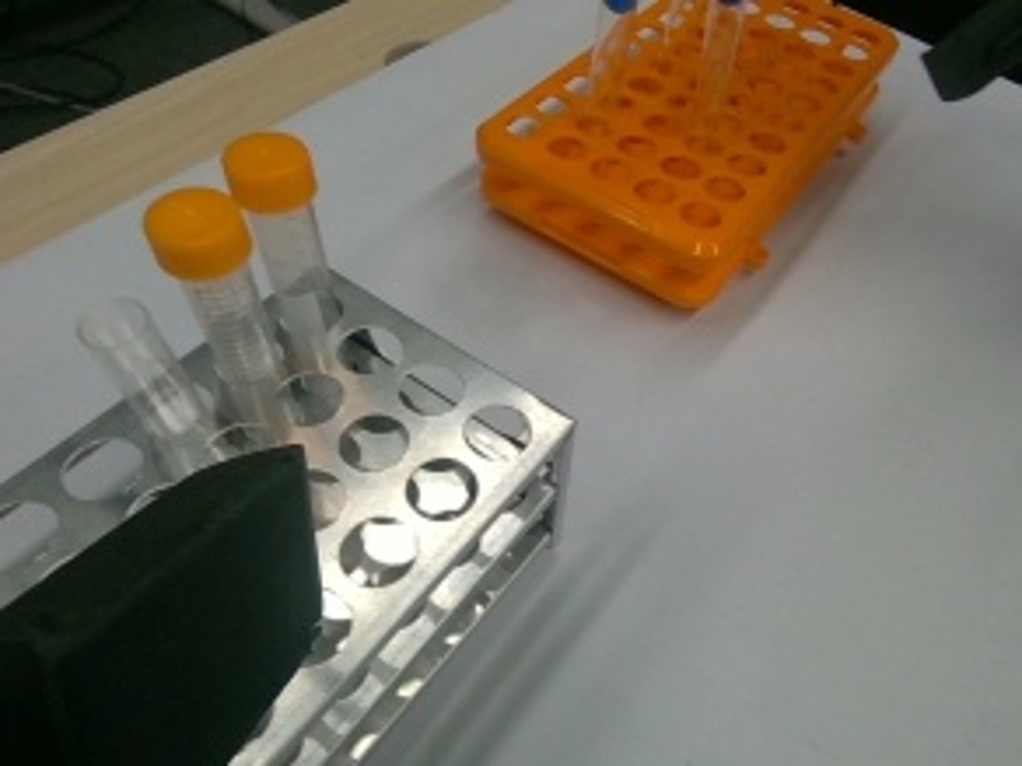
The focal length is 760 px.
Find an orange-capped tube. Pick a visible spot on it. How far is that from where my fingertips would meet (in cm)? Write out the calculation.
Where the fingertips would meet: pixel (681, 470), depth ≈ 11.4 cm
Orange-capped tube: pixel (267, 159), depth ≈ 18.6 cm
Forward = object depth − fingertip depth = 18.6 − 11.4 = 7.2 cm
Right of the fingertips ≈ -9.5 cm
Down from the fingertips ≈ -7.2 cm
Distance = √(forward² + right² + down²) = √(7.2² + (-9.5)² + (-7.2)²) = 13.9 cm
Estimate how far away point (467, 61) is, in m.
0.443
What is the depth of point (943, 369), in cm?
35.2
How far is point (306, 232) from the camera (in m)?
0.201
